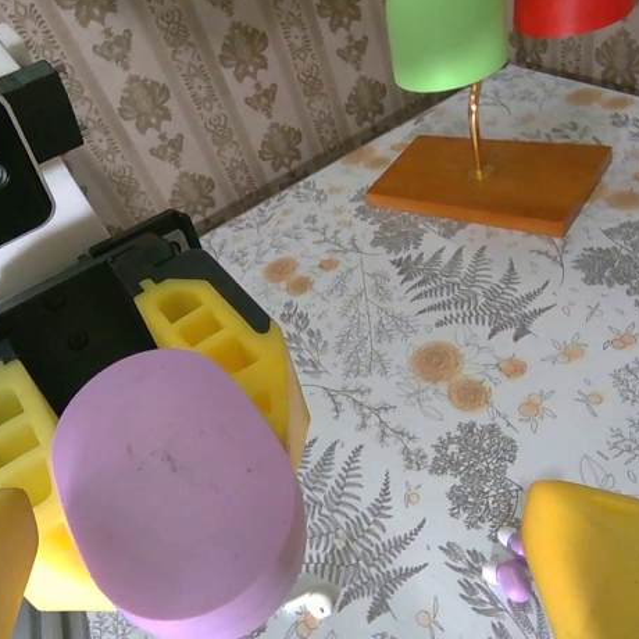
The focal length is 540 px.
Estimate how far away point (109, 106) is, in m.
0.655
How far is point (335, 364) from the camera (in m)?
0.471
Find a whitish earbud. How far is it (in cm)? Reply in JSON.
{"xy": [307, 606], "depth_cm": 33.0}
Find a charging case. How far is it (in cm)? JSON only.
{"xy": [179, 495], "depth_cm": 9.3}
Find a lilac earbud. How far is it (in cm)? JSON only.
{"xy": [507, 574], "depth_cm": 30.0}
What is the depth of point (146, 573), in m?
0.087
